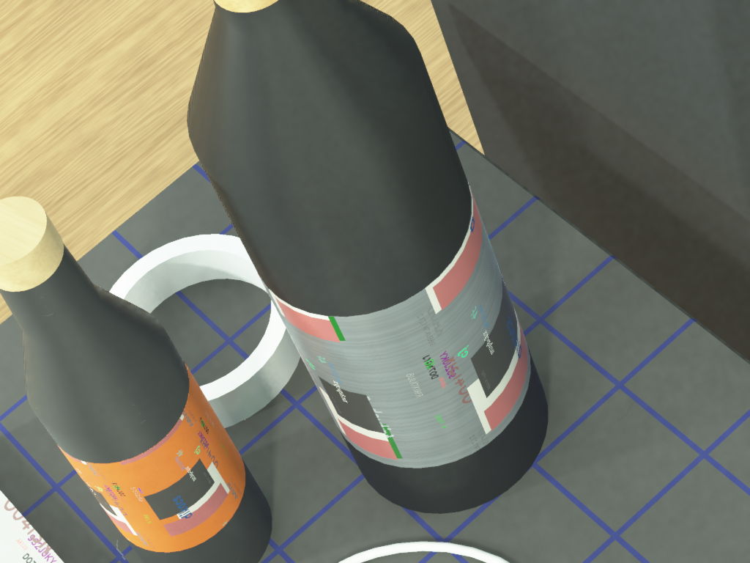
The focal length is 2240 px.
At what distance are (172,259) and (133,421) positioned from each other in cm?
19.8

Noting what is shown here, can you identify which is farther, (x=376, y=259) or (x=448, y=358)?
(x=448, y=358)

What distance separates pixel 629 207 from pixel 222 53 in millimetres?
428

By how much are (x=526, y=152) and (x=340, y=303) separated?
0.406 m

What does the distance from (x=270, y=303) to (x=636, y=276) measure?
0.171m

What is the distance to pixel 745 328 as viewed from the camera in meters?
1.128

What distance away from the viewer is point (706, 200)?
1053mm

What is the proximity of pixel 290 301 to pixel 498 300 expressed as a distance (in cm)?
9.3

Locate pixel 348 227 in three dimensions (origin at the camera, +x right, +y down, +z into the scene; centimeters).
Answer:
(-0.9, -1.9, 79.1)

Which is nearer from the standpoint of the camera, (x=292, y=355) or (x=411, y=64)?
(x=411, y=64)

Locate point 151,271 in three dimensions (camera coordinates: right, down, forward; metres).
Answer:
(-0.104, -0.005, 1.044)

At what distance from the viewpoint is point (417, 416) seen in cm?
89.3

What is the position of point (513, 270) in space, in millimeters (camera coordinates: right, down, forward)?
(63, -5, 1020)

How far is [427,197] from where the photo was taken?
0.805 meters

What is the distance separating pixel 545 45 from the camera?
3.551ft

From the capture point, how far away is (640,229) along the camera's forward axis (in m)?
1.154

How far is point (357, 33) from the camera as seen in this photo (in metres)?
0.766

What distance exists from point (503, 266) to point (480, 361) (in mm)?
143

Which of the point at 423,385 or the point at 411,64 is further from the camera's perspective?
the point at 423,385

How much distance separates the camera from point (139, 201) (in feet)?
6.275

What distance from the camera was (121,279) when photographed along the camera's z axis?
1.044 metres

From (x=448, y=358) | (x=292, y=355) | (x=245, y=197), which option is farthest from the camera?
(x=292, y=355)

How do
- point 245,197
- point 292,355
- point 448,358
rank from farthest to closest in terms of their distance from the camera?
point 292,355 > point 448,358 > point 245,197
